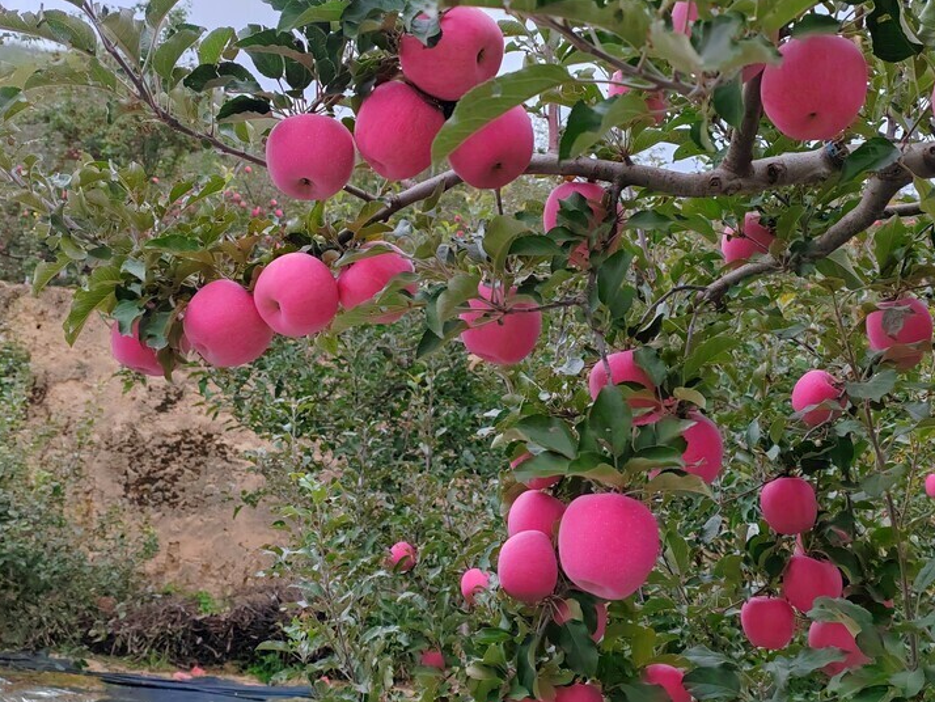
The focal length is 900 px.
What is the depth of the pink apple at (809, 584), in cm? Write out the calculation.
Edges: (782, 584), (842, 584)
Actual span ≈ 7.7 cm
Apparent span = 842 - 782 = 60 px
Depth = focal length × actual span / apparent span = 900 × 7.7 / 60 = 115.5 cm
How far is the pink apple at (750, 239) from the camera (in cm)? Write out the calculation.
Edges: (720, 251), (772, 228)
Actual span ≈ 7.3 cm
Apparent span = √((772 - 720)² + (251 - 228)²) = 57 px
Depth = focal length × actual span / apparent span = 900 × 7.3 / 57 = 115.3 cm
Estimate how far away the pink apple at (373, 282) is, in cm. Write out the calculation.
Edges: (341, 272), (410, 271)
Actual span ≈ 7.3 cm
Apparent span = √((410 - 341)² + (272 - 271)²) = 69 px
Depth = focal length × actual span / apparent span = 900 × 7.3 / 69 = 95.2 cm
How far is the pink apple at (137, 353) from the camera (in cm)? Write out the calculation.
Edges: (115, 322), (154, 377)
Actual span ≈ 7.4 cm
Apparent span = √((154 - 115)² + (377 - 322)²) = 67 px
Depth = focal length × actual span / apparent span = 900 × 7.4 / 67 = 99.4 cm
